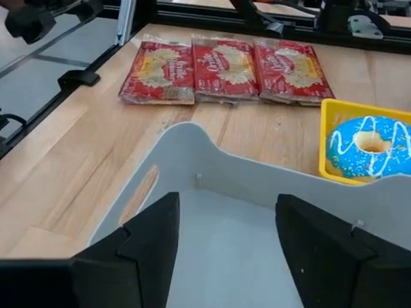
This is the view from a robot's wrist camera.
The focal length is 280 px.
Exercise: find the lateral displacement from the fingertips to the blue-iced donut @ 374,148. (Unit: cm) Roughly is fine. Don't use digits.
Answer:
right fourteen centimetres
Give the along-axis distance from the fingertip plane to the blue-iced donut @ 374,148. (Unit: cm) Roughly is fine. Don't use digits.
Answer:
thirteen centimetres
